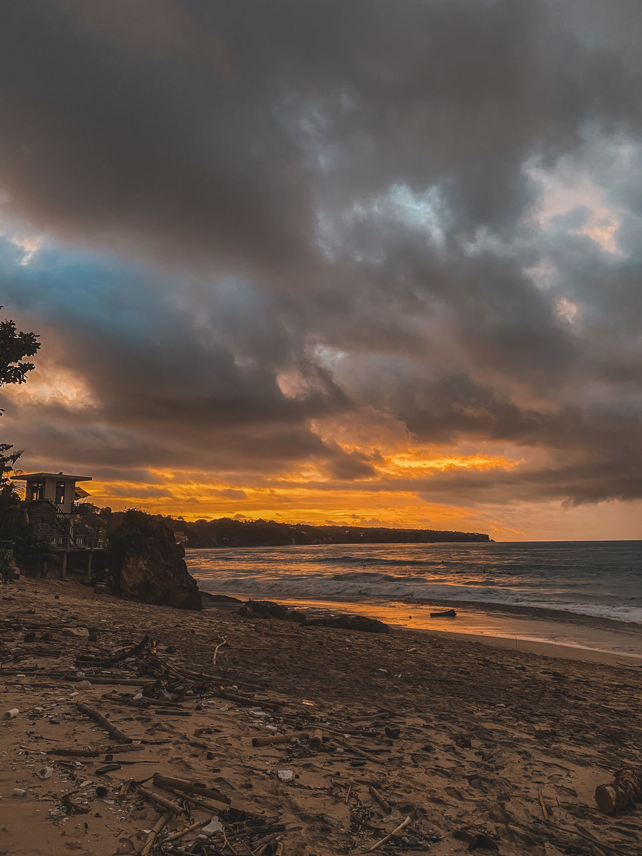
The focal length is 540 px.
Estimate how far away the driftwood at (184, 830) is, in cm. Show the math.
Opposite edges: (163, 841), (207, 820)
True size ~ 34.7 cm
Size in the image = sqrt((207 - 163)**2 + (841 - 820)**2) = 49 px
Distance from the camera = focal length * true size / size in the image = 540 * 34.7 / 49 = 382.4 cm
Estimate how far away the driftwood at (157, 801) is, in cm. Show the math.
Opposite edges: (136, 788), (183, 812)
True size ~ 41.2 cm
Size in the image = sqrt((183 - 136)**2 + (812 - 788)**2) = 53 px
Distance from the camera = focal length * true size / size in the image = 540 * 41.2 / 53 = 419.8 cm
